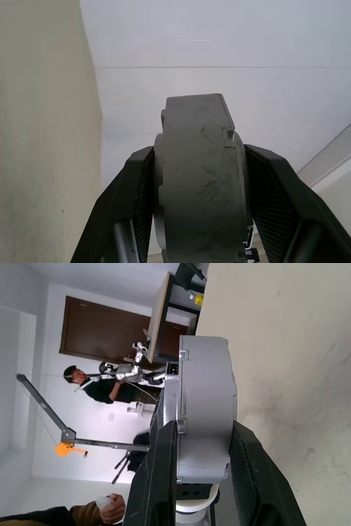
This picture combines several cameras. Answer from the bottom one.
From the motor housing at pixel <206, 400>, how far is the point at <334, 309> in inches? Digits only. 7.3
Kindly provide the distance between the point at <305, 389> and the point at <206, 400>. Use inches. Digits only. 6.7
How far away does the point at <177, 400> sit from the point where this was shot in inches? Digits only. 3.5
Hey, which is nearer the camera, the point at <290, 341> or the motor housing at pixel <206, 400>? motor housing at pixel <206, 400>
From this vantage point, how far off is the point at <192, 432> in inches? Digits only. 3.5
